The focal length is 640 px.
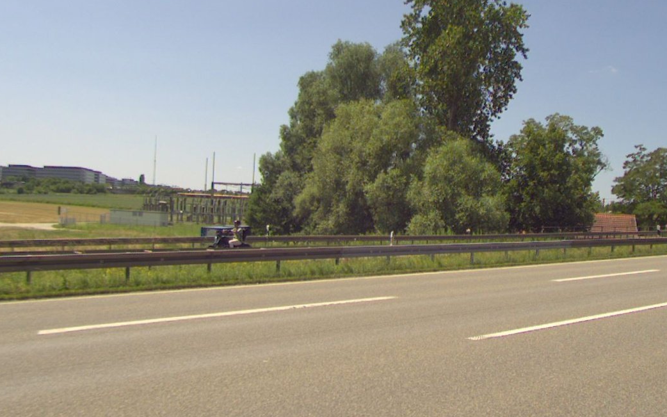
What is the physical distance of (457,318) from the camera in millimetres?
9696

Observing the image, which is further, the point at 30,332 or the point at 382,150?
the point at 382,150

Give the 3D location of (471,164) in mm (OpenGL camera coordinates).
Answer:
(11387, 3423, -51892)

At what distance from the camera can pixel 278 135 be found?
73468 millimetres

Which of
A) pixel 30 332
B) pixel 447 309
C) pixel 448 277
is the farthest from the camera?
pixel 448 277

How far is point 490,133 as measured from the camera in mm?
60822

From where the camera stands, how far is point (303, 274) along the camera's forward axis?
16.2m

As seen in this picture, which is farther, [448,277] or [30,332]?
[448,277]

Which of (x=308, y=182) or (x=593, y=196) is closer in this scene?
(x=308, y=182)

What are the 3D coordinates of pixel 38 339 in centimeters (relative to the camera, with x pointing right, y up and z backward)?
(-368, -157, -806)

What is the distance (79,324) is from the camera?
9.17m

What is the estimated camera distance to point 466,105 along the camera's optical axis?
58786mm

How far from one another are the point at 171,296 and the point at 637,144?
252 ft

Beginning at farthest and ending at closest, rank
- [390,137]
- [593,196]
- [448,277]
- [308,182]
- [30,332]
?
[593,196], [308,182], [390,137], [448,277], [30,332]

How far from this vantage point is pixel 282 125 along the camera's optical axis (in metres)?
72.9

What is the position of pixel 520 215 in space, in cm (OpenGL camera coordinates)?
(1961, -67, -6572)

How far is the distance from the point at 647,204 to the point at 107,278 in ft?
234

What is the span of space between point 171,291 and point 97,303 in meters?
2.03

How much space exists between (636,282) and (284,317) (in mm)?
9703

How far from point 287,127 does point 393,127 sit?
21020mm

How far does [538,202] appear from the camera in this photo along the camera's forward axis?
62.3 meters

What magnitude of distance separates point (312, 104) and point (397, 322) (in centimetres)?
5618

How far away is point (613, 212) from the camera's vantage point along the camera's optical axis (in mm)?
74401
